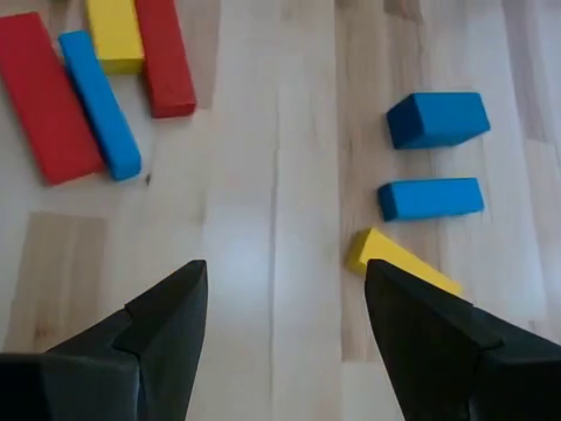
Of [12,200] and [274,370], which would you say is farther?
[274,370]

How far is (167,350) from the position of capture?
69mm

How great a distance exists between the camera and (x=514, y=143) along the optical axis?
0.328 m

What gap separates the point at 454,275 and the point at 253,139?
0.167m

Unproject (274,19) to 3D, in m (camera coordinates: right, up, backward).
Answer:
(-0.005, 0.133, -0.264)

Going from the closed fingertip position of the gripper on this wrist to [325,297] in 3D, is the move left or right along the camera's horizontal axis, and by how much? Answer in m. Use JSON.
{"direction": "right", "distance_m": 0.025}

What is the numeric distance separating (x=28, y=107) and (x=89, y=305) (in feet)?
0.337

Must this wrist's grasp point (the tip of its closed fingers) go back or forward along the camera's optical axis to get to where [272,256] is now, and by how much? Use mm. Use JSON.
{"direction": "forward", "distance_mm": 114}

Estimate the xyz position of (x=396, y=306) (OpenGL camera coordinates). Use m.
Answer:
(0.026, -0.022, -0.088)

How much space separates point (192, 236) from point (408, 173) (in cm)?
16.1

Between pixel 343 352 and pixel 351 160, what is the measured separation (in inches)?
4.83

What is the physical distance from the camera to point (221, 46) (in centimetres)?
24.3

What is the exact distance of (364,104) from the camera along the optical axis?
27.7 cm

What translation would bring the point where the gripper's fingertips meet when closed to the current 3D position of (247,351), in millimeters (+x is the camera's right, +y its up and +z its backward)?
(-20, -58, -96)

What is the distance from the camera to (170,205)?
207 mm

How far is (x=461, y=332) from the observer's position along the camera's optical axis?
0.222 feet

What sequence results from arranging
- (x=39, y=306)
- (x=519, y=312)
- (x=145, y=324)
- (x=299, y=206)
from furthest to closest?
(x=519, y=312), (x=299, y=206), (x=39, y=306), (x=145, y=324)

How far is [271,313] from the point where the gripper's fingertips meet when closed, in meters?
0.113

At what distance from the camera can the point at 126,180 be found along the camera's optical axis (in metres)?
0.201

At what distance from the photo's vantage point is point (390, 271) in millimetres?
98

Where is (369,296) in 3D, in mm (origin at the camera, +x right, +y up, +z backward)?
(24, -23, -104)

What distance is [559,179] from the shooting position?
1.107 feet

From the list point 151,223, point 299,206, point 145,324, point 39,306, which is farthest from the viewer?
point 299,206

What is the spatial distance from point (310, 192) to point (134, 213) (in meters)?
0.107

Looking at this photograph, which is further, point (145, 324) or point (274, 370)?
point (274, 370)

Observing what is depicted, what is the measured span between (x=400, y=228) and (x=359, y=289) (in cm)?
5.4

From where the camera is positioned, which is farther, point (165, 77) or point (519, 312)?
point (519, 312)
